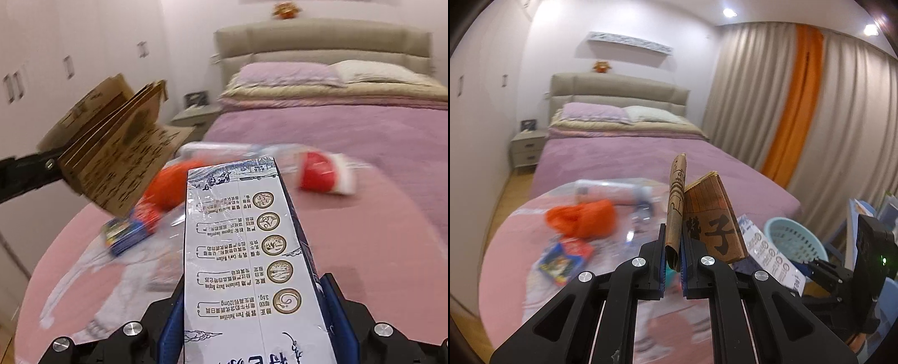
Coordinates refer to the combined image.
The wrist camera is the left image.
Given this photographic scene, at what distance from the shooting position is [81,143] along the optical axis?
134mm

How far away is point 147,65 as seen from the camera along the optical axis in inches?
73.60

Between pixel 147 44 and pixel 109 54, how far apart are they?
554 millimetres

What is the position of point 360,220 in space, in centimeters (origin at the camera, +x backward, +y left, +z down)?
(-26.6, -15.6, 4.1)

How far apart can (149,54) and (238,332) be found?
2208mm

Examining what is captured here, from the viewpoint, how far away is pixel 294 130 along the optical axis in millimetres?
1105

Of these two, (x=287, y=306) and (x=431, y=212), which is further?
(x=431, y=212)

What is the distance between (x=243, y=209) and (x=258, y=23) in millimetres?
2181

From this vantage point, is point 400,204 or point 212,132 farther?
point 212,132

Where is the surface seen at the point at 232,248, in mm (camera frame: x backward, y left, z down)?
(-111, -4, 29)

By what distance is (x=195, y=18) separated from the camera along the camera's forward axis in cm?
201.3

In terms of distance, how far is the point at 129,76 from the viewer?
1642mm

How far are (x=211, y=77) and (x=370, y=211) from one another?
7.431 feet

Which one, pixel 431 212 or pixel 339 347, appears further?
pixel 431 212

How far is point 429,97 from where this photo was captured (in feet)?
4.061

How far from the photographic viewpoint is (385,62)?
164.1 cm

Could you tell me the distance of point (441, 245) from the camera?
20.3cm
